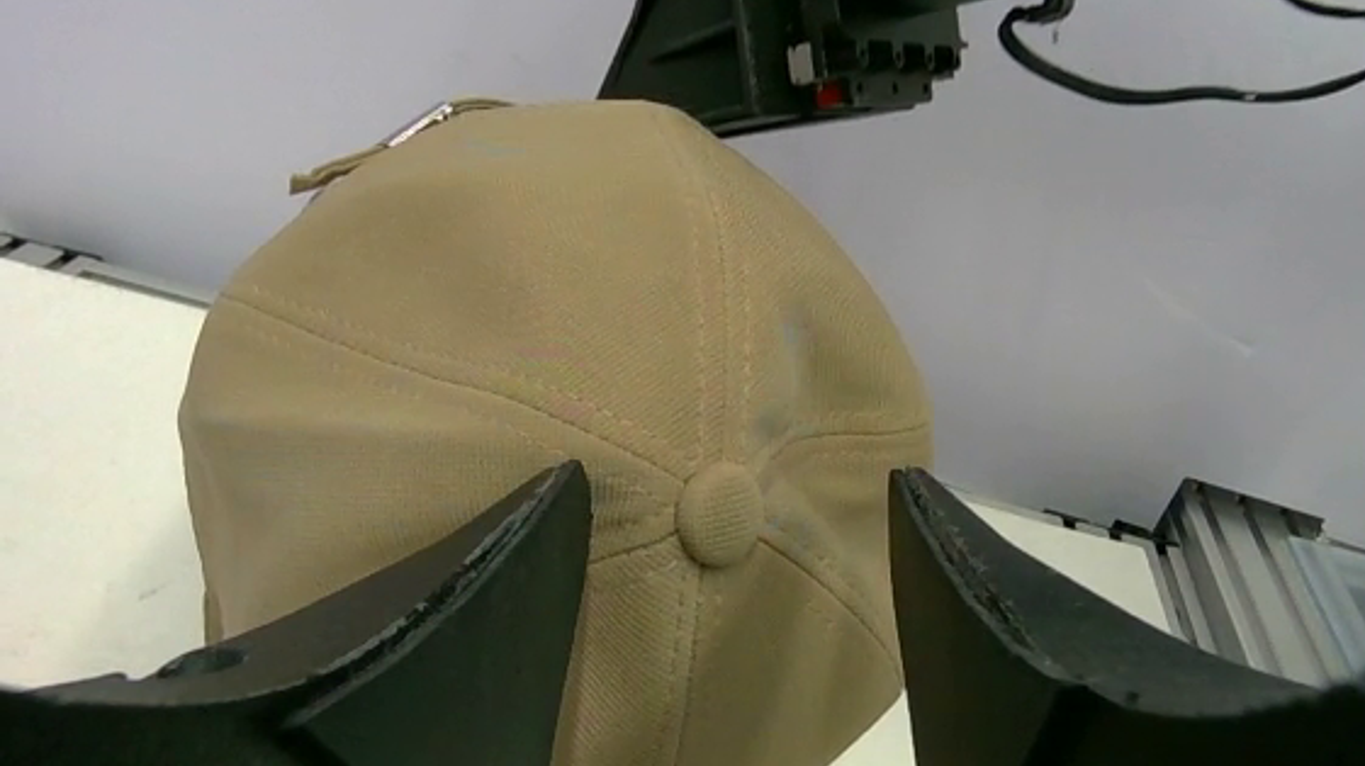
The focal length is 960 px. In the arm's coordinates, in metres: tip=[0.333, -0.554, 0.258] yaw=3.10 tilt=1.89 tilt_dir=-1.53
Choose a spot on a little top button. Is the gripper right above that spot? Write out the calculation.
Little top button: pixel (721, 497)
Where the gripper would land: (706, 608)
Offset right in the image ≈ -0.001 m
Offset up in the image ≈ 0.010 m
Image right, in the arm's axes = (cos(yaw), sin(yaw)) = (cos(3.10), sin(3.10)) = (-0.999, 0.042)
Image up, in the arm's axes = (-sin(yaw), cos(yaw)) = (-0.042, -0.999)
Move = offset right · image right + offset up · image up = -0.001 · (-0.999, 0.042) + 0.010 · (-0.042, -0.999) = (0.001, -0.010) m
Target = tip + move = (0.333, -0.554) + (0.001, -0.010) = (0.334, -0.564) m
Length of the move = √(0.001² + (-0.010)²) = 0.010 m
Lined up (within 0.02 m)? 0.010 < 0.02, so yes
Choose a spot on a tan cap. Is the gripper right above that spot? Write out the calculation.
Tan cap: pixel (517, 290)
Where the gripper would land: (706, 608)
Offset right in the image ≈ -0.043 m
Offset up in the image ≈ 0.030 m
Image right, in the arm's axes = (cos(yaw), sin(yaw)) = (cos(3.10), sin(3.10)) = (-0.999, 0.042)
Image up, in the arm's axes = (-sin(yaw), cos(yaw)) = (-0.042, -0.999)
Move = offset right · image right + offset up · image up = -0.043 · (-0.999, 0.042) + 0.030 · (-0.042, -0.999) = (0.042, -0.032) m
Target = tip + move = (0.333, -0.554) + (0.042, -0.032) = (0.375, -0.586) m
Length of the move = √(0.042² + (-0.032)²) = 0.053 m
Lined up (within 0.02 m)? 0.053 ≥ 0.02, so no
